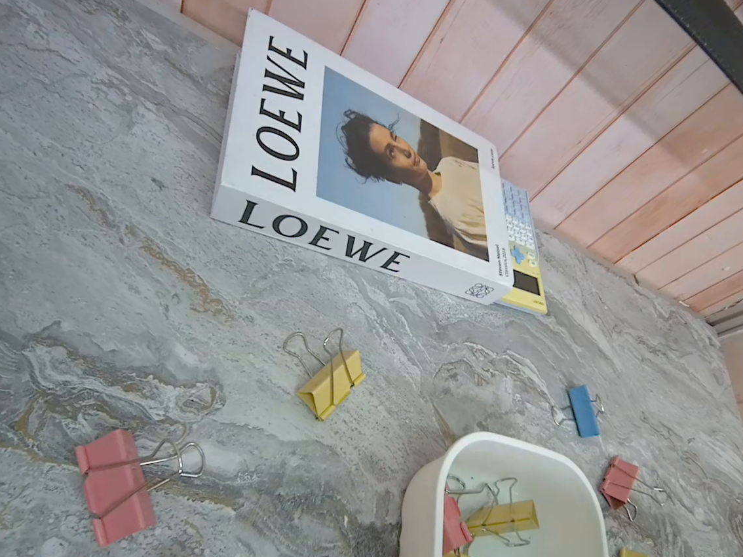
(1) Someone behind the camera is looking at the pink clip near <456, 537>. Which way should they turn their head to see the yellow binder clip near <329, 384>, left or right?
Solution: left
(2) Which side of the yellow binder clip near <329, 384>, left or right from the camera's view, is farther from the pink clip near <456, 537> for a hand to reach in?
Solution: left
